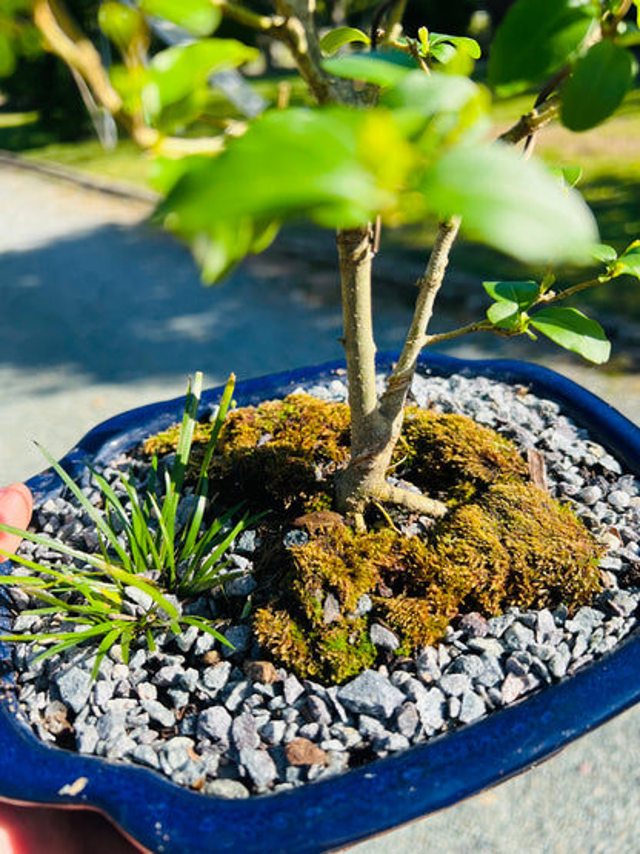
Q: I'd like the distance from the camera to the tree root at (400, 502). Roughly is fine. Tell me briefly.
A: Close to 334 mm.
Q: Find the depth of the tree branch at (420, 317). Roughly is fine. Tell me briefly.
A: Maybe 312 mm.
Q: what is distance of the moss mound at (388, 560) to the camera
Roughly is fine. Tell me briefly.
A: Roughly 319 mm from the viewpoint.
Q: Less than 400 mm between the lens and the tree trunk?
A: yes
